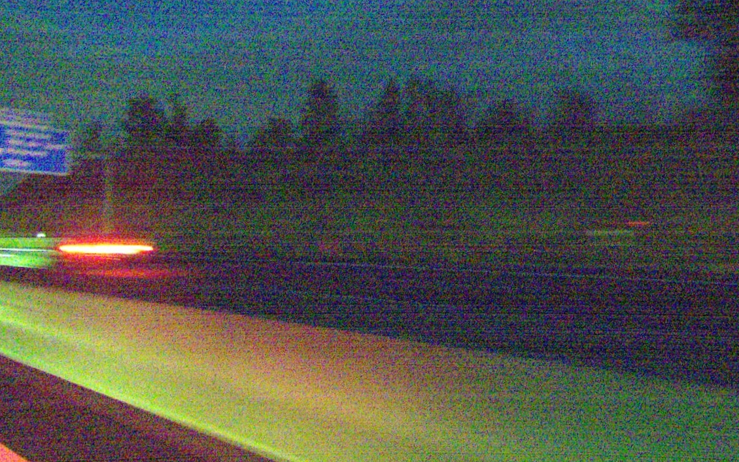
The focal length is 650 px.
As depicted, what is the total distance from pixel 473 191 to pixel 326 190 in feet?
38.6

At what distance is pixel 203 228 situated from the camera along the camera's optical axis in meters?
48.9

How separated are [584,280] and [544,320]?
24.7 ft

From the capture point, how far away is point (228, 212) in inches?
1960

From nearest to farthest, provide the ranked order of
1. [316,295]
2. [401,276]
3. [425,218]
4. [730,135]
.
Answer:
[316,295] < [401,276] < [730,135] < [425,218]

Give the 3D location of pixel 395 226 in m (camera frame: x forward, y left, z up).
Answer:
(35.06, -1.47, 0.25)

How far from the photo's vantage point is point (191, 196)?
5811 cm

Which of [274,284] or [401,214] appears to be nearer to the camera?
[274,284]

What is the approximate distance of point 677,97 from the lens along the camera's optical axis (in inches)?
2284

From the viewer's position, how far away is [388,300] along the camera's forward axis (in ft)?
45.7

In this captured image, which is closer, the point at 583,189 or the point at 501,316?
the point at 501,316

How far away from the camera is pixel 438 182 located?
3743cm

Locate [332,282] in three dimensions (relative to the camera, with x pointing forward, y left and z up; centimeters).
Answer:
(1866, 101, -141)

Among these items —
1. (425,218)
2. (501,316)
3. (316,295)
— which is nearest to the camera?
(501,316)

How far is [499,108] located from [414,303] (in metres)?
43.8

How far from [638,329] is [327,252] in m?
24.8

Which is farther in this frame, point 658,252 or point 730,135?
point 730,135

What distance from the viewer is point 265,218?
45.0 m

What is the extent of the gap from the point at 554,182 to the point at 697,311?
21577 millimetres

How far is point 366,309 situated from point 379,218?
2460 cm

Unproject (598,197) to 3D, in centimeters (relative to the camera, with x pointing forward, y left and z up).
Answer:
(2861, -1033, 147)

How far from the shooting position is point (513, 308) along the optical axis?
11.8 m

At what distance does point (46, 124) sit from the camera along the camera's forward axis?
174 feet
